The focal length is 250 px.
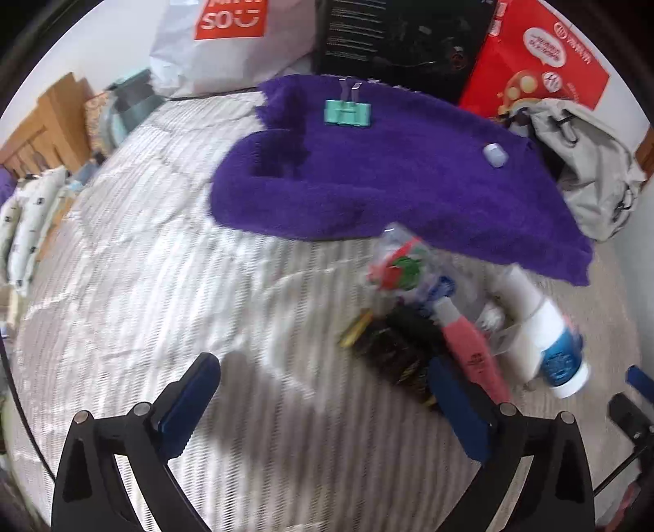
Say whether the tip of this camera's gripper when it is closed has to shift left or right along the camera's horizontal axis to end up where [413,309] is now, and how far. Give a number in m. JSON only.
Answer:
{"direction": "right", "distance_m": 0.046}

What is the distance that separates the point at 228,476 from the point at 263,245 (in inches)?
5.18

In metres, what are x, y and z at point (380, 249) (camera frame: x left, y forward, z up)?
(-0.028, 0.121, 0.017)

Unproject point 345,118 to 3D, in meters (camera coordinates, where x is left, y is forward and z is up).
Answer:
(-0.021, 0.206, 0.162)

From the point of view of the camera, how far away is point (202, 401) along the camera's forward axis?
0.281ft

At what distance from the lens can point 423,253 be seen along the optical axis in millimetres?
114

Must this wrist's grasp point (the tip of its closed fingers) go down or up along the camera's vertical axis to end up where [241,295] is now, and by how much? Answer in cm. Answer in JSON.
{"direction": "up", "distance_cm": 2.9}

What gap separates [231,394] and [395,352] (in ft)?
0.269

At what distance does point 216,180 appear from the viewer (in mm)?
134

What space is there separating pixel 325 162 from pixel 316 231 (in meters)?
0.077

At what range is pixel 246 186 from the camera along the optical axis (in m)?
0.127

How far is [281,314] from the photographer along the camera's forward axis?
13.1 cm

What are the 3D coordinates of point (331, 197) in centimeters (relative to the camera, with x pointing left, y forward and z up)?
(-0.4, 12.6, 4.5)

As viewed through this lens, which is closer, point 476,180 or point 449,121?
point 476,180

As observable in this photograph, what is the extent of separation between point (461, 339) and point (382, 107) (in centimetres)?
26.3

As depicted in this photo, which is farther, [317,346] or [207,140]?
[207,140]

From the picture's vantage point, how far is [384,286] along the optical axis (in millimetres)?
123

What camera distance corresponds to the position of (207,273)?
137 millimetres

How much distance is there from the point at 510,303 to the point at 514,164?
23.8 centimetres

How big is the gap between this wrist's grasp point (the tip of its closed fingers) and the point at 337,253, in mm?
57

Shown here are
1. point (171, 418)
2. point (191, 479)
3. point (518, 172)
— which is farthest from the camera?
point (518, 172)

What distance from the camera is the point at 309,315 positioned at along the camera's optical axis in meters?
0.132

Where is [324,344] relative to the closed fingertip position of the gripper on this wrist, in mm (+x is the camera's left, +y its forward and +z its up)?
(-1, -5, 4)

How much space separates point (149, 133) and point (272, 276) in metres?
0.263

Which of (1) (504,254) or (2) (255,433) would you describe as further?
(1) (504,254)

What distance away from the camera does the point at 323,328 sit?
0.425 ft

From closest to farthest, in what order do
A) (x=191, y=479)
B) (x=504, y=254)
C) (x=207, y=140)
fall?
(x=191, y=479) < (x=504, y=254) < (x=207, y=140)
